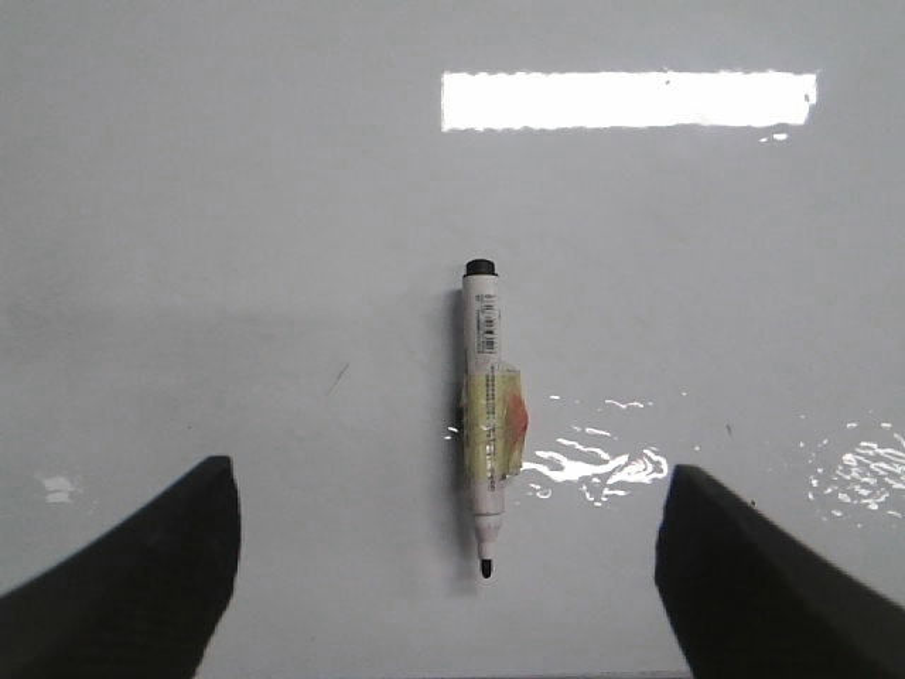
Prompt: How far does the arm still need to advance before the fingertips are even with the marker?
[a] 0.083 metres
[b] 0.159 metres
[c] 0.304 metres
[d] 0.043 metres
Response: [b]

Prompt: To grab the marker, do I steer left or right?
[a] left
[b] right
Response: [b]

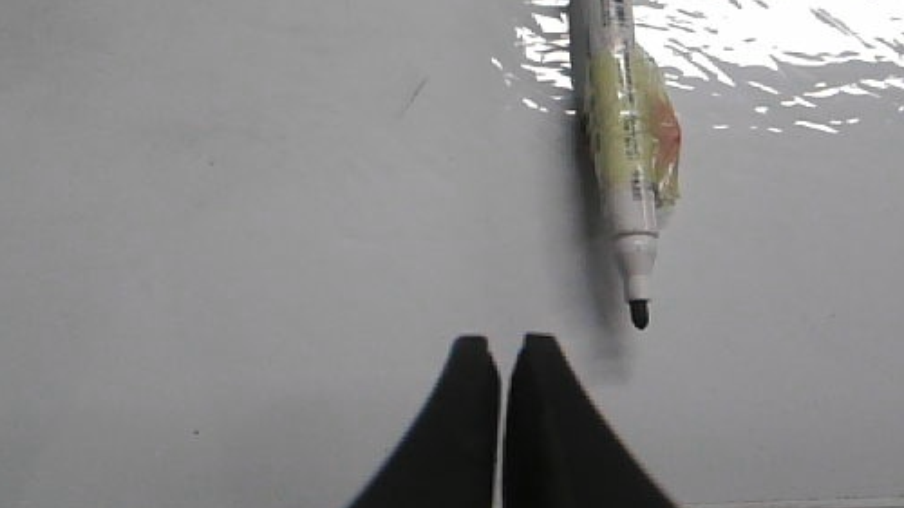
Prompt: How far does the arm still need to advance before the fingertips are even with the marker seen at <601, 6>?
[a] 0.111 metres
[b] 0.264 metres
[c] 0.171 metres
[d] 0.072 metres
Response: [c]

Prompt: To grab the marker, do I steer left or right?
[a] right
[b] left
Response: [a]

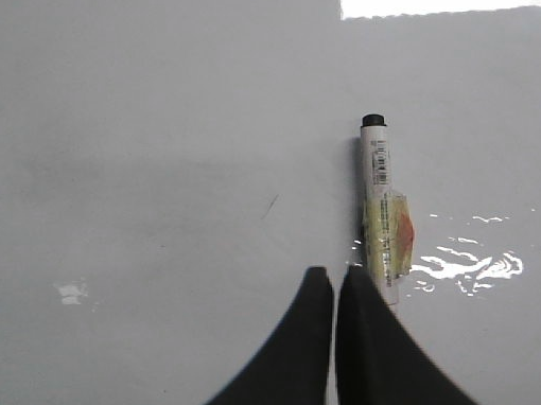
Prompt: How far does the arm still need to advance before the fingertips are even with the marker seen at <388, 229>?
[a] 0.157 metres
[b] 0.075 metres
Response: [a]

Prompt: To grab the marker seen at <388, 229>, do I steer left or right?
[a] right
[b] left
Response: [a]

